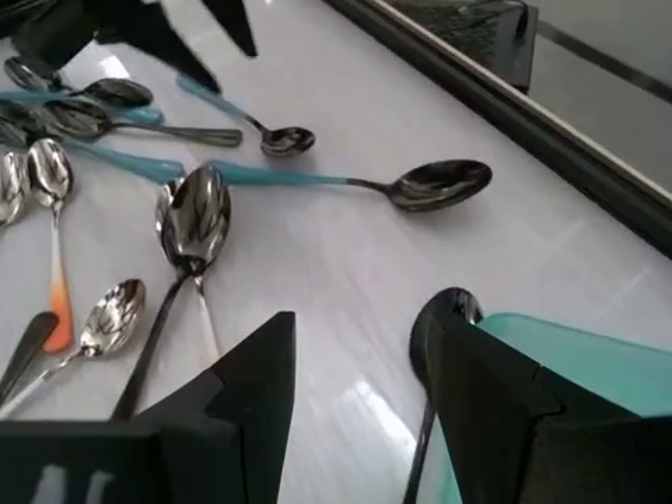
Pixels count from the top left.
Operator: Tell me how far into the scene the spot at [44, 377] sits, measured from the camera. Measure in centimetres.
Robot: 25.6 cm
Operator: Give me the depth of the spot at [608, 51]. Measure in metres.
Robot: 1.712 m
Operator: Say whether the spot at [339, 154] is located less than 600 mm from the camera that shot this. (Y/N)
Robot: Y
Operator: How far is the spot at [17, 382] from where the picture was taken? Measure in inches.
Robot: 10.1 in
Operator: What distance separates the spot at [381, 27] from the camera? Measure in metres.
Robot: 0.414 m
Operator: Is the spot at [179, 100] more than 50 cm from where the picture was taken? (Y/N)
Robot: N
